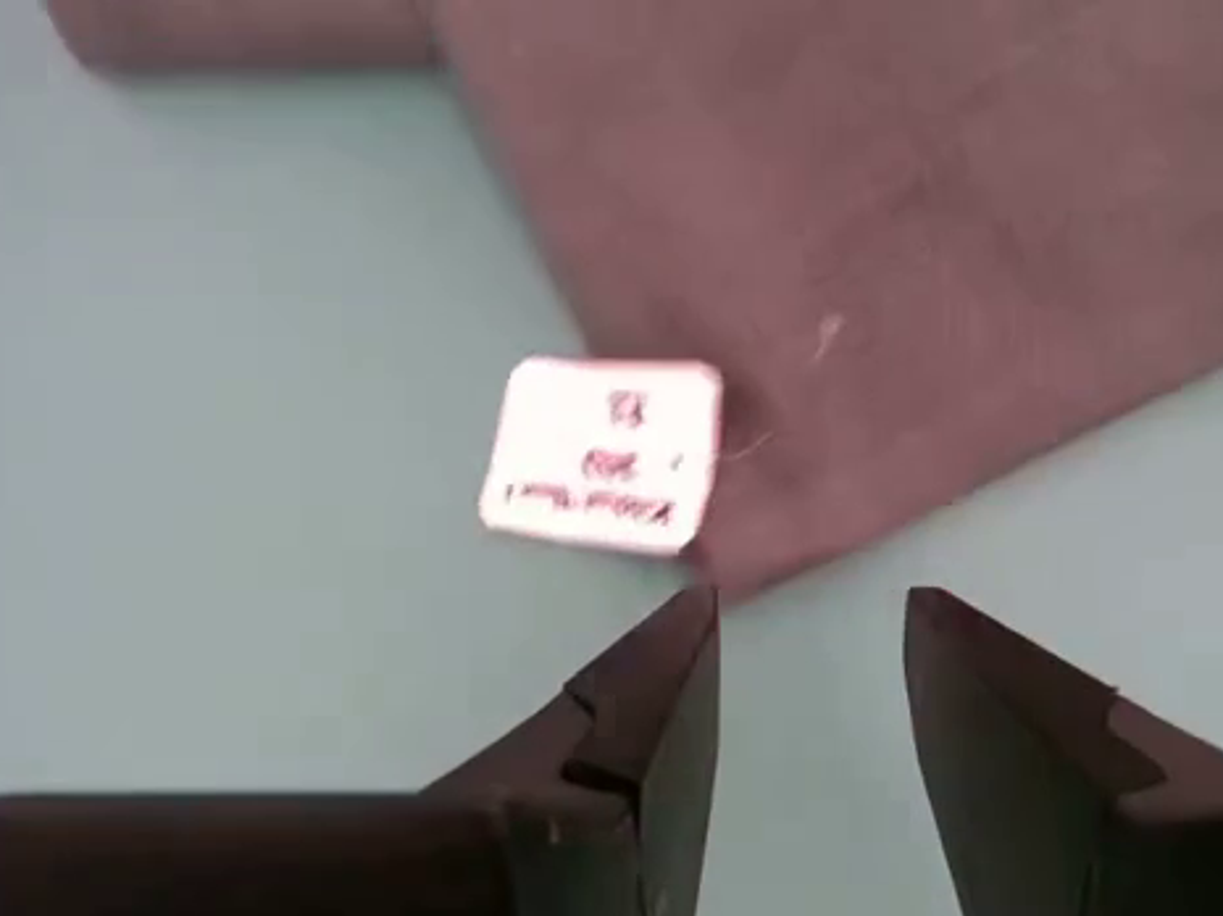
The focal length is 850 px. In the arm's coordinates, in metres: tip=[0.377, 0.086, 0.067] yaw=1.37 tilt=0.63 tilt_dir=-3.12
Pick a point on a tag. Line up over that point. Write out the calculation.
Tag: pixel (603, 454)
Where the gripper would land: (825, 649)
Error right in the picture ≈ -0.045 m
Error up in the picture ≈ 0.040 m
Picture right, in the arm's axes = (cos(yaw), sin(yaw)) = (cos(1.37), sin(1.37)) = (0.199, 0.980)
Picture up, in the arm's axes = (-sin(yaw), cos(yaw)) = (-0.980, 0.199)
Move = error right × picture right + error up × picture up = -0.045 × (0.199, 0.980) + 0.040 × (-0.980, 0.199) = (-0.048, -0.036) m
New position = tip + move = (0.377, 0.086) + (-0.048, -0.036) = (0.329, 0.050) m
Distance to move = √((-0.048)² + (-0.036)²) = 0.060 m
Lined up already (within 0.02 m)? 0.060 ≥ 0.02, so no
